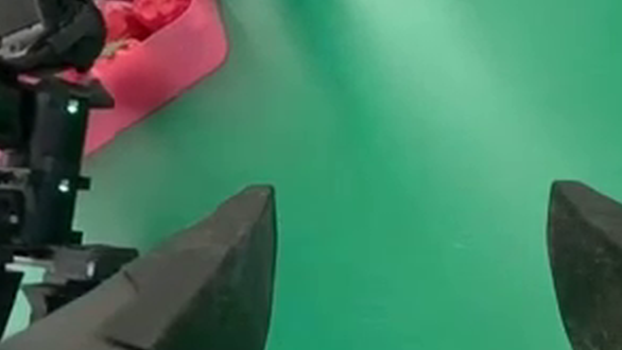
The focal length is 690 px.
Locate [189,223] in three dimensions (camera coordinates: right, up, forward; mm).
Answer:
(-91, -36, 541)

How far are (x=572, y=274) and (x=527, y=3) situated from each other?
43.2 cm

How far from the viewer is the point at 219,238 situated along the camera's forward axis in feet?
0.28

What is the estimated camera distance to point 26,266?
538 mm

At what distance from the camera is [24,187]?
1.597ft

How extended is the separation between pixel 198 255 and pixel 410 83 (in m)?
0.44

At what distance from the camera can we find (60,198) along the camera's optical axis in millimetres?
496

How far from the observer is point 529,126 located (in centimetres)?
41.5

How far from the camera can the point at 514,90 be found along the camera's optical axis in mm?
440

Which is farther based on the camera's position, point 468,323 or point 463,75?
point 463,75

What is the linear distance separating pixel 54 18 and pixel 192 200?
173 millimetres

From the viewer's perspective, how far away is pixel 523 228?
37.3cm

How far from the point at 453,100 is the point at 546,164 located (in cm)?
9.6

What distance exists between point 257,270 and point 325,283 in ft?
1.11

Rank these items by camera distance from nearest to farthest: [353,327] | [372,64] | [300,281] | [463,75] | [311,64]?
[353,327]
[300,281]
[463,75]
[372,64]
[311,64]

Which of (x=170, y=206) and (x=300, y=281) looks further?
(x=170, y=206)

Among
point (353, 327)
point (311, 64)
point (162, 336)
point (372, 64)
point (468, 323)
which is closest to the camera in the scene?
point (162, 336)

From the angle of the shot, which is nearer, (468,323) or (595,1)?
(468,323)

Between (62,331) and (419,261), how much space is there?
1.131ft

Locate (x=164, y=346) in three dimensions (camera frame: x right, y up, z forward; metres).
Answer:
(-0.013, -0.015, 0.064)

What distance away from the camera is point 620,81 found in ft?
1.30

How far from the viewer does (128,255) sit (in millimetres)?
494

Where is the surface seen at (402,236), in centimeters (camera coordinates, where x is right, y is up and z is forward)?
(5.5, -3.6, 41.7)
